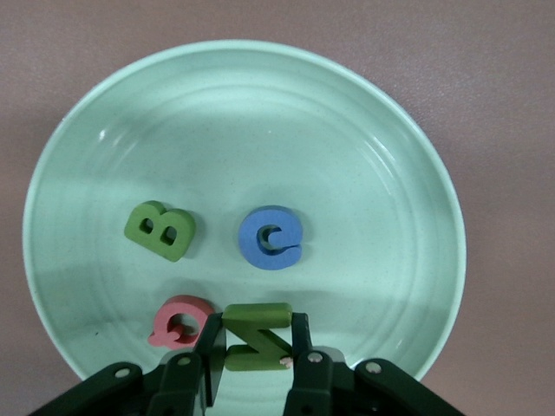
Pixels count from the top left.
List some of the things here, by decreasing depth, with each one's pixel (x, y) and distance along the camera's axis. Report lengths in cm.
green letter B: [169, 234], 16.9 cm
light green plate: [218, 132], 15.6 cm

